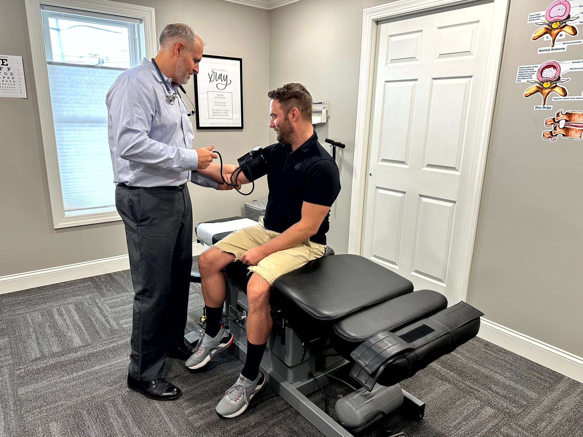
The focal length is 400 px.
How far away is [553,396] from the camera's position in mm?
1884

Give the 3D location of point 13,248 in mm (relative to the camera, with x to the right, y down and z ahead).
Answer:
(-1962, 210, 2799)

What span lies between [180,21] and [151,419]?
9.28 feet

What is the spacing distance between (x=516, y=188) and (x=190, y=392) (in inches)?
77.2

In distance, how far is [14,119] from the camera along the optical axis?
104 inches

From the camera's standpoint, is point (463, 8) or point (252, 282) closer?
point (252, 282)

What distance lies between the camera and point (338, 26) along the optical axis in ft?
9.80

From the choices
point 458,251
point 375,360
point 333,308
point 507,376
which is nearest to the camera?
point 375,360

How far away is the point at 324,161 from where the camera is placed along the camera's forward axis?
176 centimetres

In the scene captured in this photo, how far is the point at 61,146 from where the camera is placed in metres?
2.89

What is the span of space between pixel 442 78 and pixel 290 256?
5.05ft

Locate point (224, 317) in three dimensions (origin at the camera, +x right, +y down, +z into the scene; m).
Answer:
(-0.39, 0.58, 2.32)

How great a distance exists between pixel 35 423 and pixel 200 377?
68cm

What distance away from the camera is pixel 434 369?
2.07 metres

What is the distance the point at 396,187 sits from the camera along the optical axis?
280cm

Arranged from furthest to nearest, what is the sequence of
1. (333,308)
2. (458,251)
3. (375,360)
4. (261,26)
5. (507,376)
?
(261,26)
(458,251)
(507,376)
(333,308)
(375,360)

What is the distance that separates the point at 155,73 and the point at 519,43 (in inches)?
71.3

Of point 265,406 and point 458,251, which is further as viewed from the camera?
point 458,251

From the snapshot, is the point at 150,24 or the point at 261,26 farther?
the point at 261,26

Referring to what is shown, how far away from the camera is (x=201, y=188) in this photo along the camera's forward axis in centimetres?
359

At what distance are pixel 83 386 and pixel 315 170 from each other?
148 centimetres

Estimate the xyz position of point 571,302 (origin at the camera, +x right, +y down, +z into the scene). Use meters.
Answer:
(1.42, 0.43, 2.01)

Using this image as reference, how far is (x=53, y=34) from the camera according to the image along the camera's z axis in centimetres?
274
